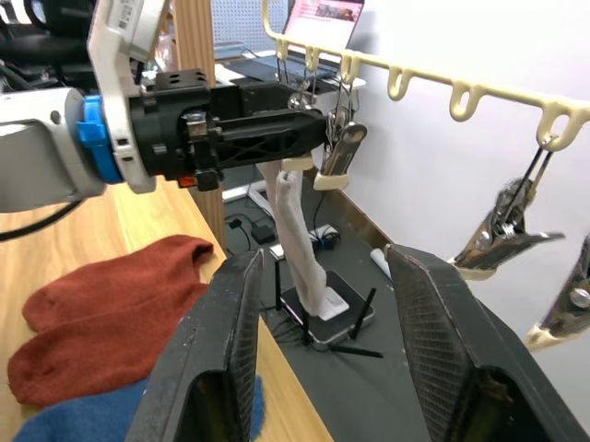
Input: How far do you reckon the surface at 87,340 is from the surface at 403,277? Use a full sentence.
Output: The distance from the surface at 87,340 to the surface at 403,277 is 322 mm.
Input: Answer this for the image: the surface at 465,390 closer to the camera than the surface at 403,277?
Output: Yep.
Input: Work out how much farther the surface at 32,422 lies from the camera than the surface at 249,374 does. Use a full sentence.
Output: The difference in camera distance, the surface at 32,422 minus the surface at 249,374, is 170 mm.
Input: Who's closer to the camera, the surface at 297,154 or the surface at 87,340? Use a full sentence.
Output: Looking at the surface at 297,154 and the surface at 87,340, what sits nearer the lens is the surface at 297,154.
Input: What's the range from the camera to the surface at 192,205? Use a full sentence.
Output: The distance from the camera to the surface at 192,205 comes out to 501 mm.
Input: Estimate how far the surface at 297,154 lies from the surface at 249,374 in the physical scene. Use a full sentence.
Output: The segment joining the surface at 249,374 and the surface at 297,154 has a length of 151 mm.
